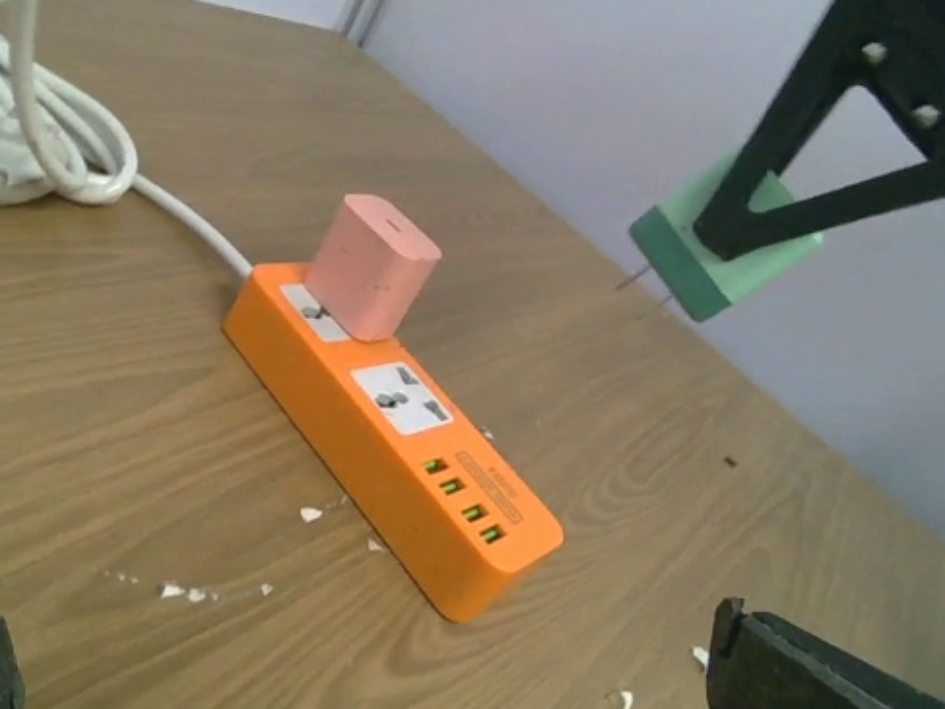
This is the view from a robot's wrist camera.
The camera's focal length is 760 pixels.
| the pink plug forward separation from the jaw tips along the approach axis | 212 mm |
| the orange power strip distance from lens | 263 mm |
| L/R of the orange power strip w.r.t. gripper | right |
